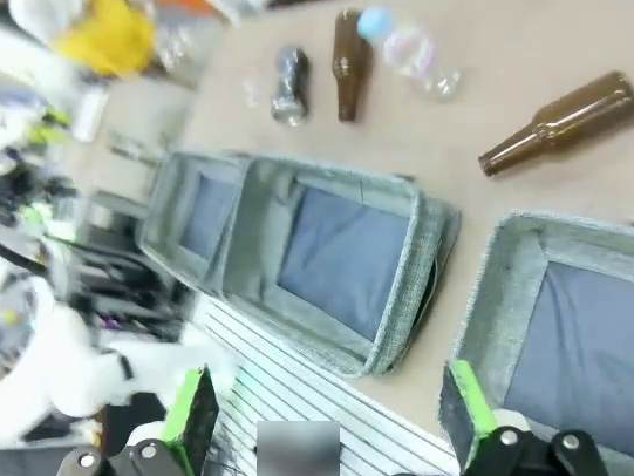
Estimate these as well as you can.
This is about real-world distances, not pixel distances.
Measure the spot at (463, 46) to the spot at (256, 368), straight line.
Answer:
roughly 723 millimeters
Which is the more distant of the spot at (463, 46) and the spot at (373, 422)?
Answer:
the spot at (373, 422)
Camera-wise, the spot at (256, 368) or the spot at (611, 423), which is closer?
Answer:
the spot at (611, 423)
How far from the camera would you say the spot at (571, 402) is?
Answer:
roughly 344 millimeters
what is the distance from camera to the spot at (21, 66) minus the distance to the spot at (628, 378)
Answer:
roughly 3502 millimeters
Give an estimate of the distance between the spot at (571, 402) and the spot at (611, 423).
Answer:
roughly 49 millimeters
